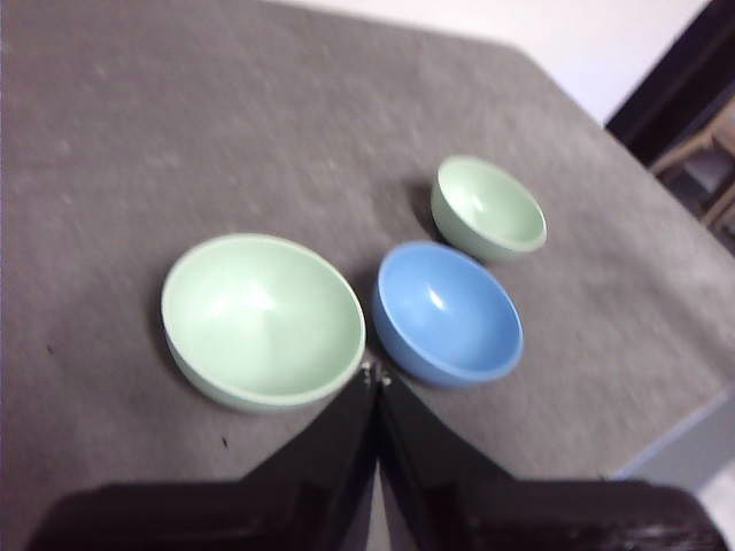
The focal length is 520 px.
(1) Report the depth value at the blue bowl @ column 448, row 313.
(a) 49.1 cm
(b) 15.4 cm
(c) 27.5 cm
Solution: a
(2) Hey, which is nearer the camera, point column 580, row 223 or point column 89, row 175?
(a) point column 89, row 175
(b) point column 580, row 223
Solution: a
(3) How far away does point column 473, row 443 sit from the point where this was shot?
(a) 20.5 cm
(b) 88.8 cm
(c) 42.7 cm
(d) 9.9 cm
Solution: c
